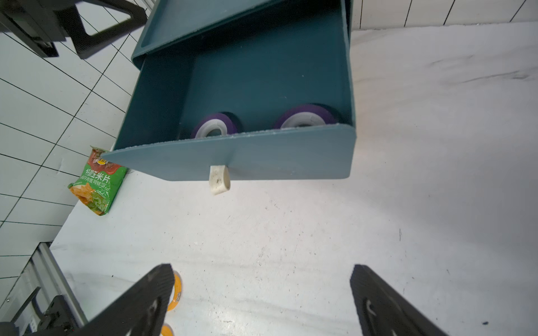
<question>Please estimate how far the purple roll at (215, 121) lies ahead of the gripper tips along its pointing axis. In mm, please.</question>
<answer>approx. 110 millimeters</answer>
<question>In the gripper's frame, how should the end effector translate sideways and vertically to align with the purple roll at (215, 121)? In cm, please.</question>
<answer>4.5 centimeters left / 4.6 centimeters up</answer>
